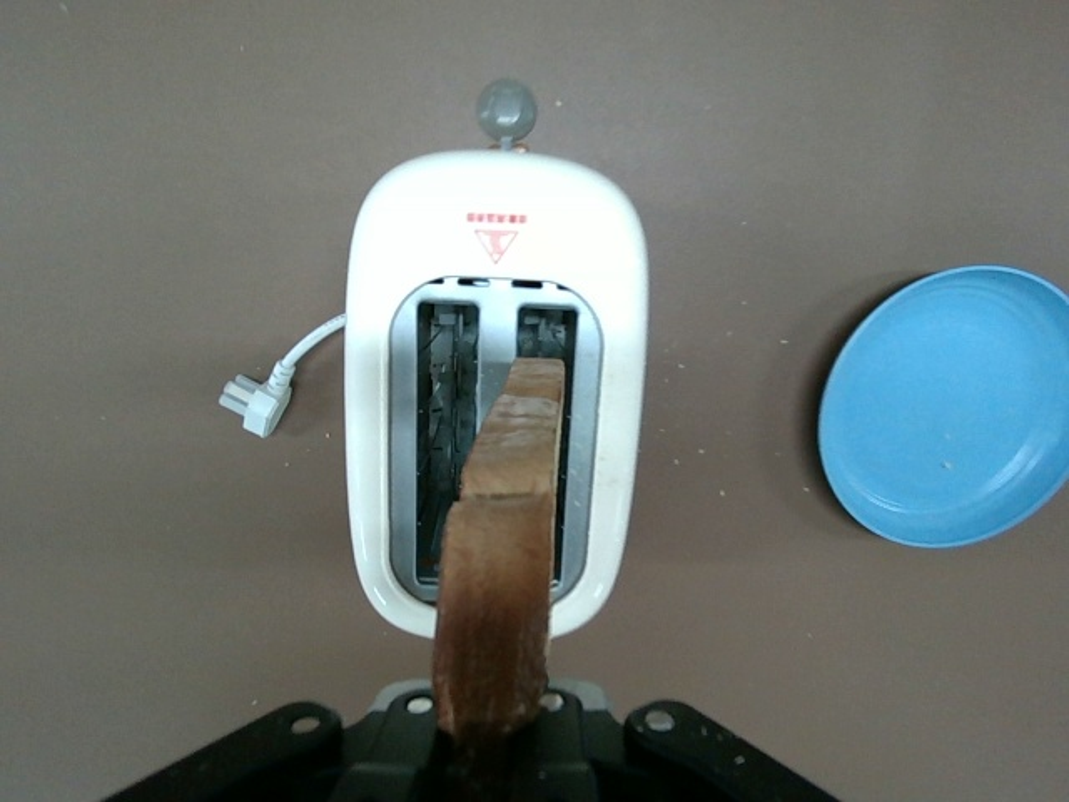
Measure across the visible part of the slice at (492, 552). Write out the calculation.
Physical span: about 2.0 cm
Edges: (445, 549), (551, 556)
Span in the image = sqrt((551 - 445)^2 + (556 - 549)^2) = 106 px
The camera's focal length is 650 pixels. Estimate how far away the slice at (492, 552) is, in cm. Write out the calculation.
Distance = focal length * physical span / span in the image = 650 * 2.0 / 106 = 12.3 cm
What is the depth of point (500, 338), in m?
0.27
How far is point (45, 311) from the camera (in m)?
0.40
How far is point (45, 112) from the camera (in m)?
0.38
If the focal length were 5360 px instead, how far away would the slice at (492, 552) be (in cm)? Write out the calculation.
Distance = focal length * physical span / span in the image = 5360 * 2.0 / 106 = 101.1 cm
